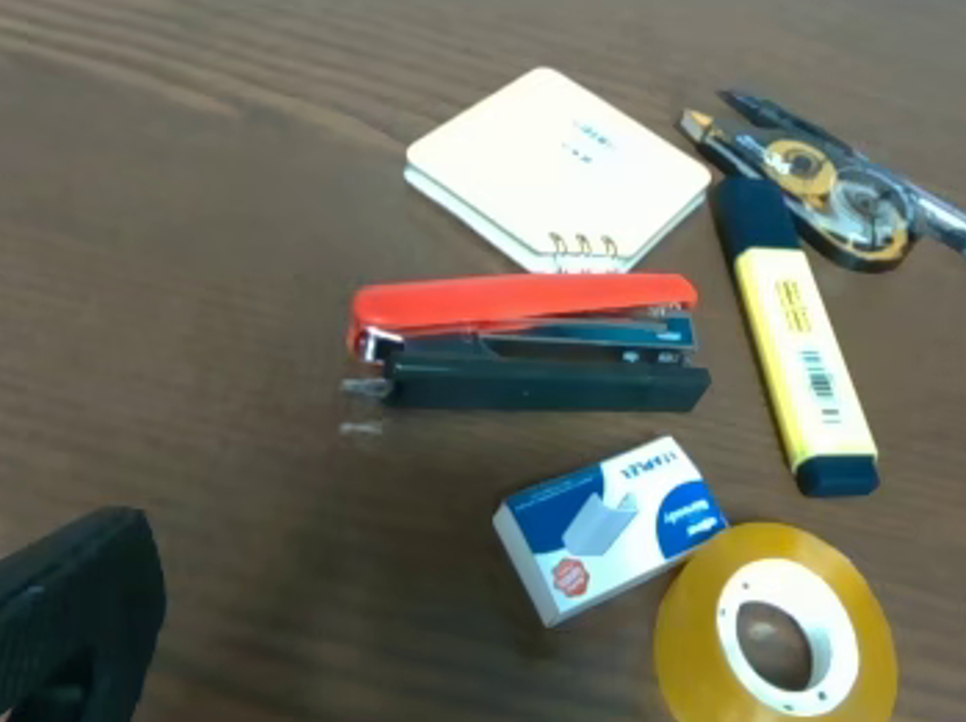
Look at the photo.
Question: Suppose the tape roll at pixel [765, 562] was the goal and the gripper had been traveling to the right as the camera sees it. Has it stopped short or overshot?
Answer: Stopped short

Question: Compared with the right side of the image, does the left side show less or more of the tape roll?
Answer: Less

